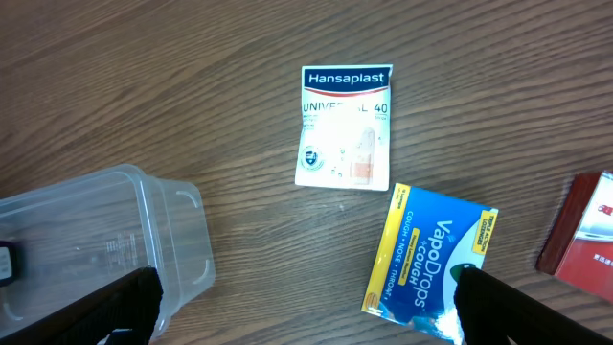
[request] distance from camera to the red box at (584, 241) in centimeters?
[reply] 22.4
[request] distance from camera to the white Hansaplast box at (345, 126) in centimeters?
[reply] 25.9
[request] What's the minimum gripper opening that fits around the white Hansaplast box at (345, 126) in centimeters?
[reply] 7.3
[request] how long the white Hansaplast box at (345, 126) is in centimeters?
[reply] 10.5
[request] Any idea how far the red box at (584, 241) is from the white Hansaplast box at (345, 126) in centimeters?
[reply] 19.5
